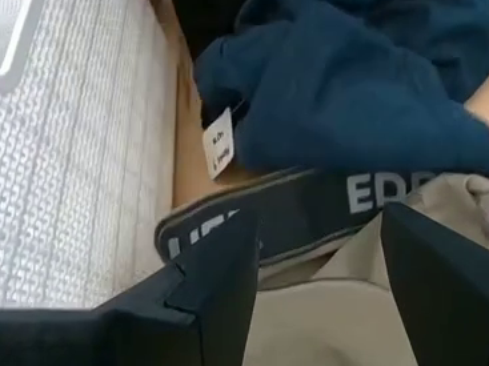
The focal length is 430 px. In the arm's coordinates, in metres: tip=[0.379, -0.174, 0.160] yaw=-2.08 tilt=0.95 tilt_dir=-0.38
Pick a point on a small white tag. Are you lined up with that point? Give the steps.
Small white tag: pixel (216, 148)
Spot straight below the gripper: (345, 303)
Error right in the image: about -0.078 m
Error up in the image: about 0.112 m
Image right, in the arm's axes = (cos(yaw), sin(yaw)) = (cos(-2.08), sin(-2.08)) = (-0.487, -0.873)
Image up, in the arm's axes = (-sin(yaw), cos(yaw)) = (0.873, -0.487)
Move = error right * image right + error up * image up = -0.078 * (-0.487, -0.873) + 0.112 * (0.873, -0.487) = (0.136, 0.014) m
Goal = tip + move = (0.379, -0.174) + (0.136, 0.014) = (0.515, -0.160) m
Distance to move = sqrt(0.136^2 + 0.014^2) = 0.137 m
Lined up (within 0.02 m)? 0.137 >= 0.02, so no
